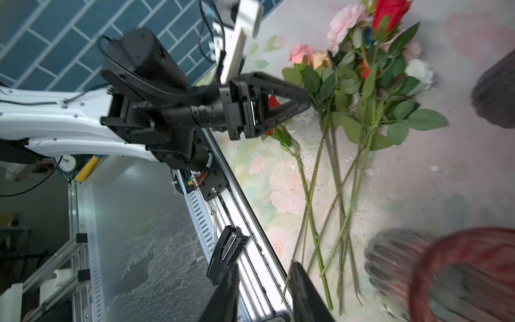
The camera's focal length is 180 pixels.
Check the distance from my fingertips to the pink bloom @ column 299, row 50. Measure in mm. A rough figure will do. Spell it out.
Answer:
Four hundred thirty-five millimetres.
